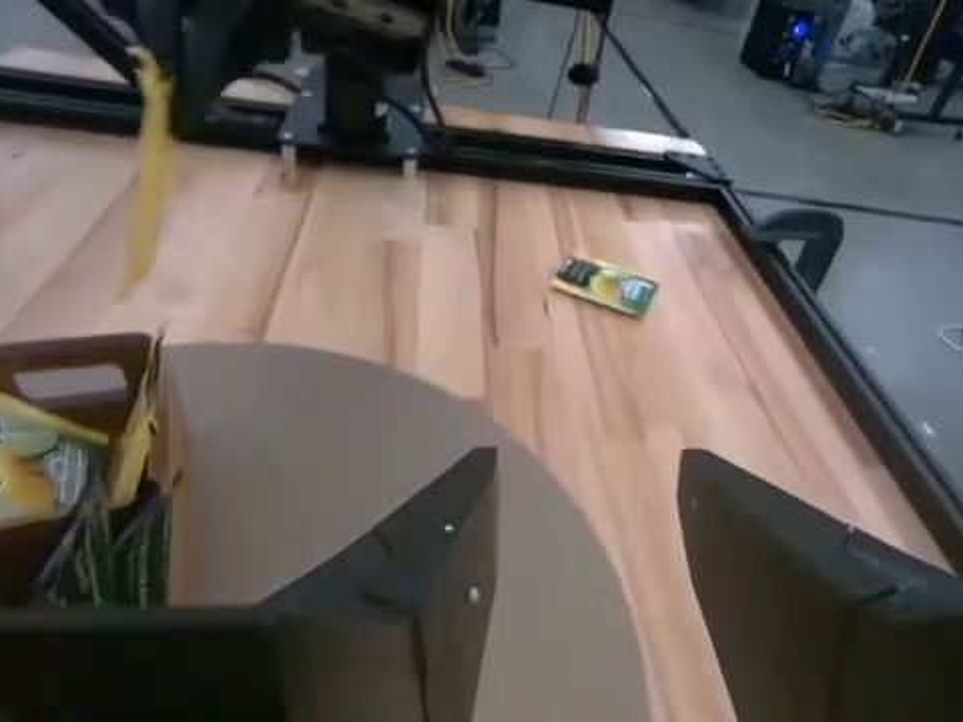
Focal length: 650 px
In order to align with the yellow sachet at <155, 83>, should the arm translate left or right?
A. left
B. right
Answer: A
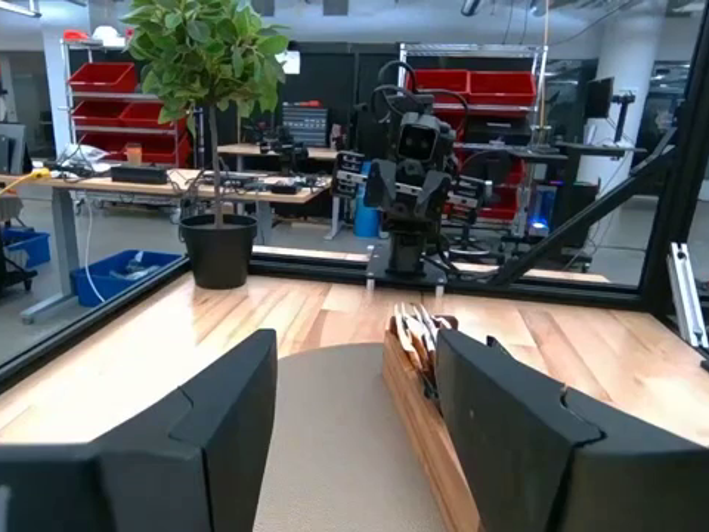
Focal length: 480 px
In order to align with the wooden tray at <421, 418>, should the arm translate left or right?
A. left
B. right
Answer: B
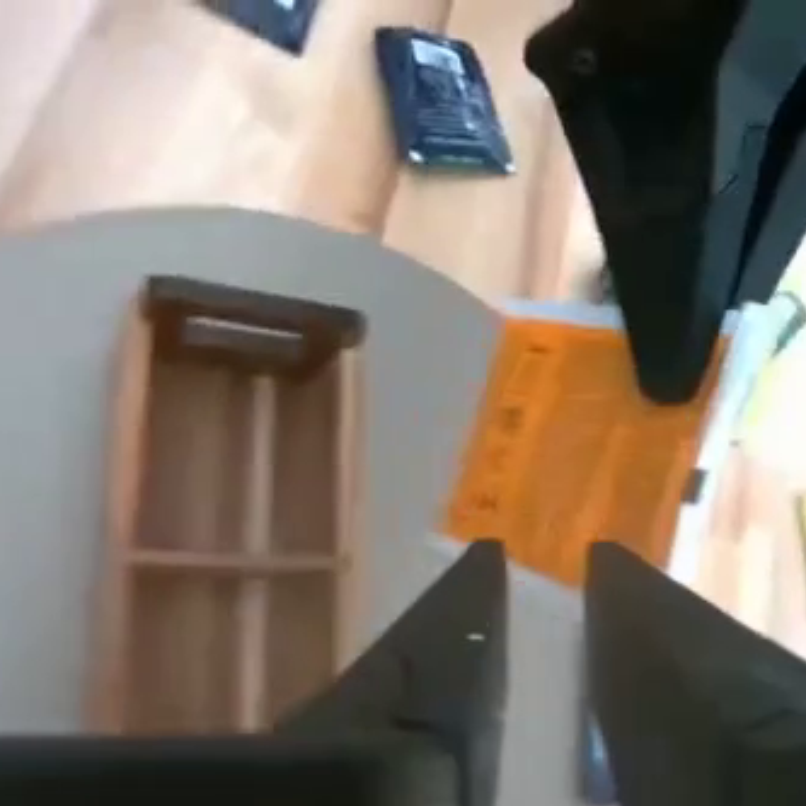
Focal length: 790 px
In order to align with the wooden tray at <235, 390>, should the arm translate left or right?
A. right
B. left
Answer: B
